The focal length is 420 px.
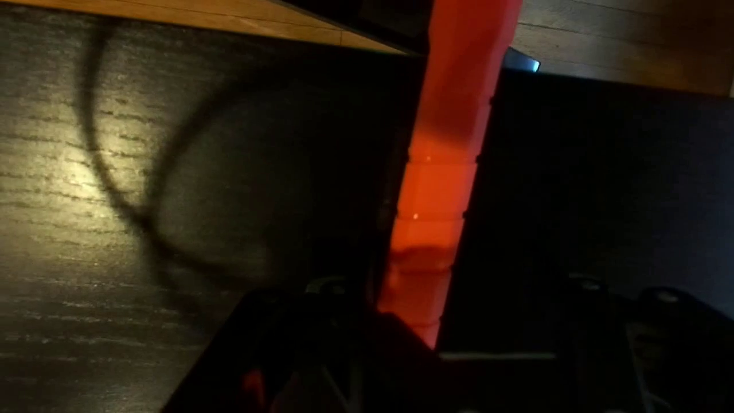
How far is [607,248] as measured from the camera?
18.0cm

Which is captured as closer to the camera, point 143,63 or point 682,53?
point 143,63

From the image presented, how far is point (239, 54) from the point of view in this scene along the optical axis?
14.3cm

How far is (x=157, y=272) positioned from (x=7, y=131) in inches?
2.57

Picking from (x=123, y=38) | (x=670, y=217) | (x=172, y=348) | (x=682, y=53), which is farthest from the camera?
(x=682, y=53)

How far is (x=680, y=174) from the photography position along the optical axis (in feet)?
0.582

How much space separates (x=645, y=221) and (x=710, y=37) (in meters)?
1.123

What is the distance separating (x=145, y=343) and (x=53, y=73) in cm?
9.9

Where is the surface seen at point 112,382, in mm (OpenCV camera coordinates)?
(-97, 65, 159)

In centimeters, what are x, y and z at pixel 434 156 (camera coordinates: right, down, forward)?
(2.0, -1.6, 13.1)

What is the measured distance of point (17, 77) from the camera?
0.134 meters

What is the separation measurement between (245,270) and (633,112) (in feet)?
0.541

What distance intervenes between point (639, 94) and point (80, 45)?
20.2cm

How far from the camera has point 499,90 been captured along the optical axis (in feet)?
0.518

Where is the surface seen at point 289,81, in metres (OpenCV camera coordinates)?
(-0.028, -0.045, 0.147)

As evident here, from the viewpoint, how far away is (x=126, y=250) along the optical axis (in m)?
0.150

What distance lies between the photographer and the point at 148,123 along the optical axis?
143 mm

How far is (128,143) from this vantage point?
14.3 centimetres

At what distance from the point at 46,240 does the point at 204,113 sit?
7.0 cm

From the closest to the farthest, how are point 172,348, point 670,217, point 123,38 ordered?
1. point 123,38
2. point 172,348
3. point 670,217

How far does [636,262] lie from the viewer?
183 millimetres

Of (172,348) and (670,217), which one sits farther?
(670,217)
